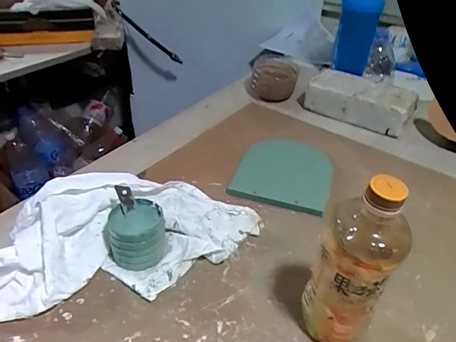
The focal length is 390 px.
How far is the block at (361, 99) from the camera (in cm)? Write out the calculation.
Endpoints: (308, 82), (412, 115)
True size ~ 21.9 cm
Size in pixels = sqrt((412 - 308)**2 + (115 - 82)**2) = 109 px
Distance from the camera = focal length * true size / size in pixels = 390 * 21.9 / 109 = 78.4 cm
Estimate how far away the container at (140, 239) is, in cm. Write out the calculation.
Endpoints: (137, 198), (137, 271)
True size ~ 8.9 cm
Size in pixels = 271 - 198 = 73 px
Distance from the camera = focal length * true size / size in pixels = 390 * 8.9 / 73 = 47.5 cm
